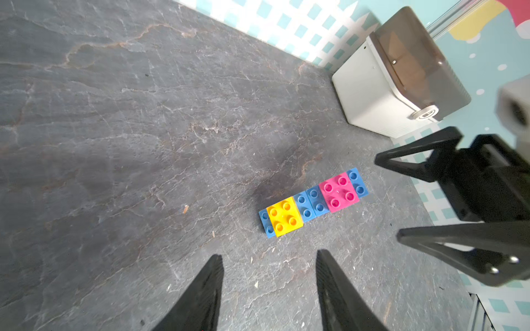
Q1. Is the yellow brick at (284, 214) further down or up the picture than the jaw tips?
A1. up

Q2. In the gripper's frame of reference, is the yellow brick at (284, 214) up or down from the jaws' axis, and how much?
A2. 6.0 cm down

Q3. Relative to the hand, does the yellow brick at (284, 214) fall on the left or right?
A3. right

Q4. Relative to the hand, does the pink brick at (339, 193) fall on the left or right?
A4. right

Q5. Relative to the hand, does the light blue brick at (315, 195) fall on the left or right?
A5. right

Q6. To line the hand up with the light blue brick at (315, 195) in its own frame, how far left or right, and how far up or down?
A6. 5.6 cm to the right / 4.3 cm down

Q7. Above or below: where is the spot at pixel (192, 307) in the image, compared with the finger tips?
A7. below

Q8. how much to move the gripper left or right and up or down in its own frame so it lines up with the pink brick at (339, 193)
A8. 7.9 cm to the right / 3.3 cm down

